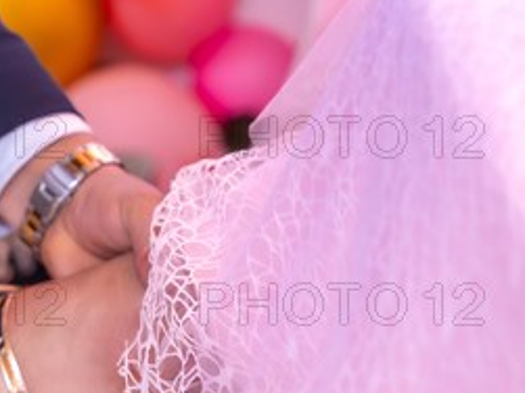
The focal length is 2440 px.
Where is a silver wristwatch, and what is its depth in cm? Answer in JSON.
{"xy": [61, 189], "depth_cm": 130.1}
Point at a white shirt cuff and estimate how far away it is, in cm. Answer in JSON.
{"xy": [11, 164], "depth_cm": 132.0}
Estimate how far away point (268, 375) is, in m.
1.031
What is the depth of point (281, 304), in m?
1.026
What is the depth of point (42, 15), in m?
1.967
